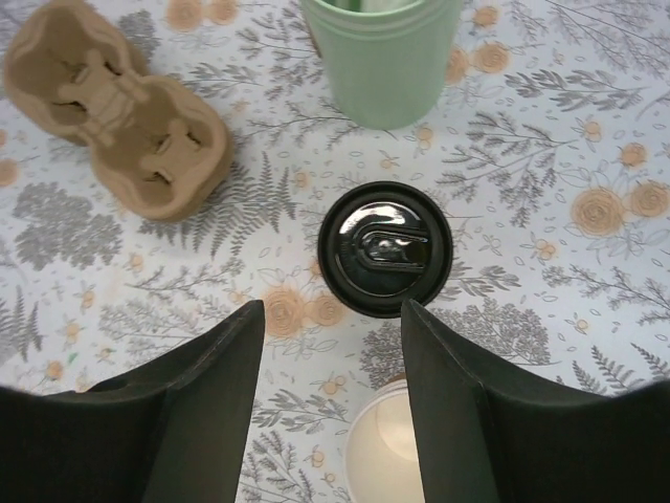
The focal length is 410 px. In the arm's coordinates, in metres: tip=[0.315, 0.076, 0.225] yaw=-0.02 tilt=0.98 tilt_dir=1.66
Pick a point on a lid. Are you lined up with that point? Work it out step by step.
Lid: pixel (384, 236)
Where the gripper would land if it went straight down: (361, 304)
Gap right in the picture ≈ 0.015 m
Gap up in the picture ≈ 0.042 m
Picture right, in the arm's axes = (cos(yaw), sin(yaw)) = (cos(-0.02), sin(-0.02)) = (1.000, -0.020)
Picture up, in the arm's axes = (-sin(yaw), cos(yaw)) = (0.020, 1.000)
Move = gap right * picture right + gap up * picture up = 0.015 * (1.000, -0.020) + 0.042 * (0.020, 1.000) = (0.016, 0.042) m
Target = tip + move = (0.315, 0.076) + (0.016, 0.042) = (0.331, 0.118) m
Distance to move = sqrt(0.016^2 + 0.042^2) = 0.045 m
Lined up (within 0.02 m)? 0.045 >= 0.02, so no
